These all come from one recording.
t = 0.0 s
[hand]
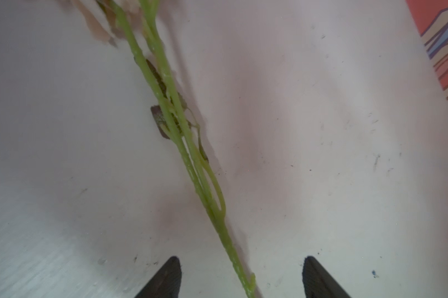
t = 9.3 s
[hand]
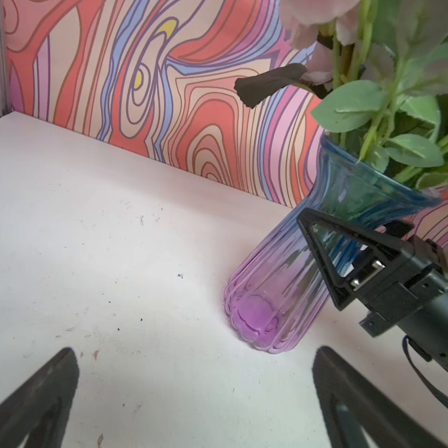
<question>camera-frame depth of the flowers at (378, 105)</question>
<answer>6.9 inches.</answer>
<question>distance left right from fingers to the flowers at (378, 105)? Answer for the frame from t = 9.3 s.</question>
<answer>Right 5.1 inches.</answer>
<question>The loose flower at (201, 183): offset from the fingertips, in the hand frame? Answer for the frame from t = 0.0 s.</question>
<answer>Left 1.0 inches, up 0.9 inches and forward 1.6 inches.</answer>
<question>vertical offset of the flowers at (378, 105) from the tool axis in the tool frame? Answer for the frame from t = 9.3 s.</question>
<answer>Up 3.0 inches.</answer>
